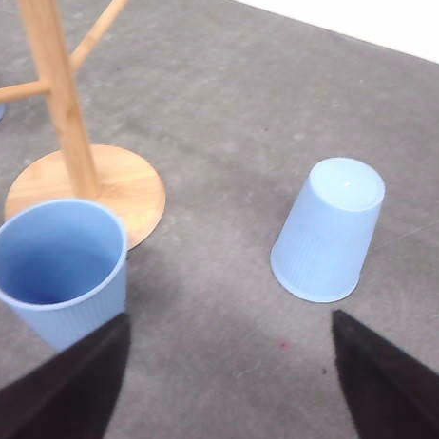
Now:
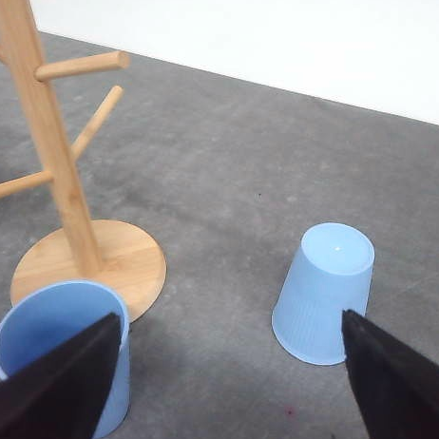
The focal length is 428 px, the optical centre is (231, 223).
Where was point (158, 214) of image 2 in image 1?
[159, 143]
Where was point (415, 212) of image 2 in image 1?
[425, 158]
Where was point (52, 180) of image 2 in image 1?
[49, 91]
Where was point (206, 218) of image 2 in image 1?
[209, 150]
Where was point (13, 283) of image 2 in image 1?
[7, 204]
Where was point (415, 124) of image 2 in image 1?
[434, 66]
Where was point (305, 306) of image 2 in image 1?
[307, 242]
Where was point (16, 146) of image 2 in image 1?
[11, 63]
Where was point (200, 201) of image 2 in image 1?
[204, 133]
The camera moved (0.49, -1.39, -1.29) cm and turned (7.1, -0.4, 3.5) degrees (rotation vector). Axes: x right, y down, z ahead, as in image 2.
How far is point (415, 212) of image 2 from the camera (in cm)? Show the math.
Match in image 1: (425, 158)
Lens distortion: small
Corrected for the turn = (425, 158) rotated by (-7.1, 0.4, -3.5) degrees = (423, 200)
Disparity in y = 200 − 212 = -12 px
Pixels from centre = 200 − 223 = -23 px
Depth = (focal length × move down − pixels from centre × move ahead) ÷ disparity = (428 × (-1.39) − (-23) × (-1.29)) ÷ (-12) = (-594.92 − 29.67) ÷ (-12) = -624.59 ÷ (-12) = 52.0 cm
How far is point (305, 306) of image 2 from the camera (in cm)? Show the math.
Match in image 1: (307, 242)
Lens distortion: small
Corrected for the turn = (307, 242) rotated by (-7.1, 0.4, -3.5) degrees = (314, 291)
Disparity in y = 291 − 306 = -15 px
Pixels from centre = 291 − 223 = 68 px
Depth = (focal length × move down − pixels from centre × move ahead) ÷ disparity = (428 × (-1.39) − 68 × (-1.29)) ÷ (-15) = (-594.92 − (-87.72)) ÷ (-15) = -507.2 ÷ (-15) = 33.8 cm
